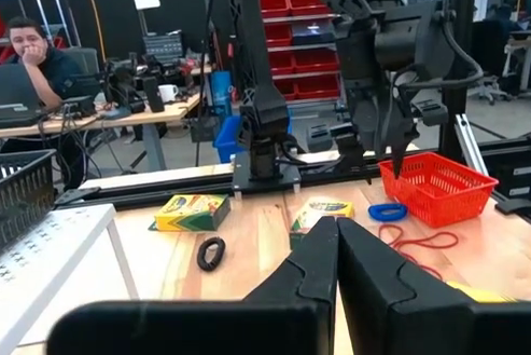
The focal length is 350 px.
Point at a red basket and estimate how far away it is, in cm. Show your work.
Position in the image: (430, 200)
Opposite edges: (379, 166), (482, 211)
Apparent span = √((482 - 379)² + (211 - 166)²) = 112 px
Actual span ≈ 16.4 cm
Distance from the camera = focal length × actual span / apparent span = 350 × 16.4 / 112 = 51.2 cm
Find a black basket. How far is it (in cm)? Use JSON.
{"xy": [7, 180], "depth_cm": 25.4}
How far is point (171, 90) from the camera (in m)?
2.02
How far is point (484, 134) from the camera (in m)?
3.00
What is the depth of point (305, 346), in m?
0.04
